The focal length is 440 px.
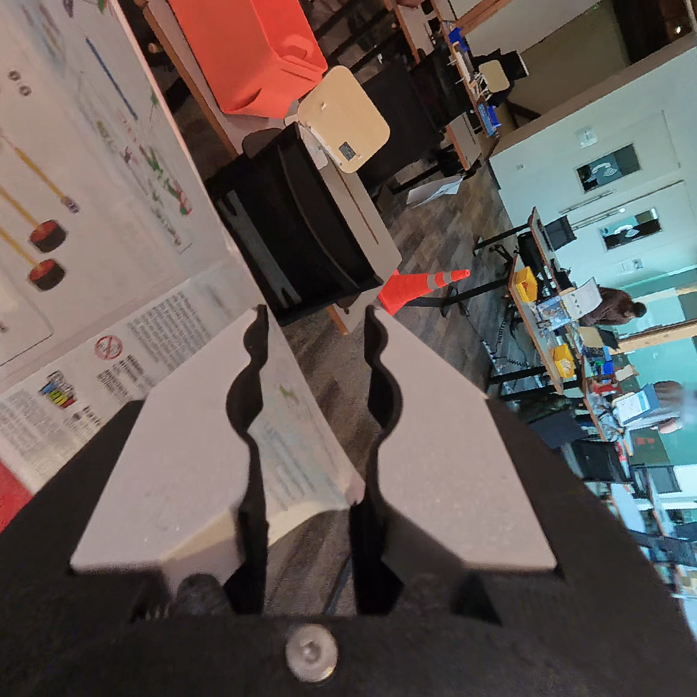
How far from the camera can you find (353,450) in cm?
259.2

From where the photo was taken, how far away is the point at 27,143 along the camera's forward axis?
0.225 meters

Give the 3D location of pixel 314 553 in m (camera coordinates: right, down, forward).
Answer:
(-0.171, 0.990, 2.098)

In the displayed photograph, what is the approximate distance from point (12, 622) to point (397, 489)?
2.23 inches

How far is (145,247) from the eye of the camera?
0.833 feet

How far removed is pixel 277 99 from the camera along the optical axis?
1454mm

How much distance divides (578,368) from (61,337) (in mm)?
4863

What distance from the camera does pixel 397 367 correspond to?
0.342 feet

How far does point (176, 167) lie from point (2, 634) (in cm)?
23.4

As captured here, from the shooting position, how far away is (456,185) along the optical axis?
369.9 centimetres

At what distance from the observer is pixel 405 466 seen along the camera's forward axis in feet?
0.258

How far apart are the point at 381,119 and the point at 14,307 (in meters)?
1.694

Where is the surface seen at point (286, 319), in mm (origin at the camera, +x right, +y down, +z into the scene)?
(-214, -100, 1473)

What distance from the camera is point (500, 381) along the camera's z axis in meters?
4.677

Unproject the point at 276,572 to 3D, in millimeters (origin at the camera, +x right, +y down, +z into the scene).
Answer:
(-322, 987, 1892)

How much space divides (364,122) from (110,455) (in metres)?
1.817

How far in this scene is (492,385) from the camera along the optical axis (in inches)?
189.66

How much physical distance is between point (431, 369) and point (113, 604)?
0.249ft
